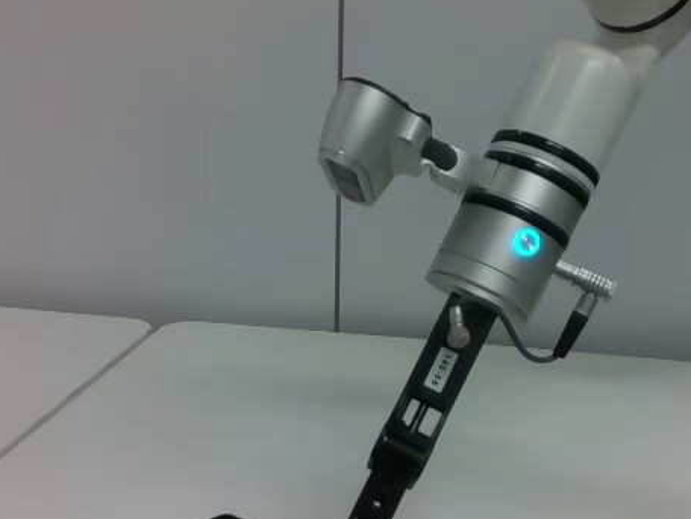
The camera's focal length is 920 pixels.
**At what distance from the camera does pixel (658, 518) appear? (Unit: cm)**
Looks like 53.8 cm.

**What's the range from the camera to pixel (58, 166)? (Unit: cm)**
85.4 cm or so.

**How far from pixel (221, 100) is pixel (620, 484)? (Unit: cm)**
They're about 46.2 cm apart.

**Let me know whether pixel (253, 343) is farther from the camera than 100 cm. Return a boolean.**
False

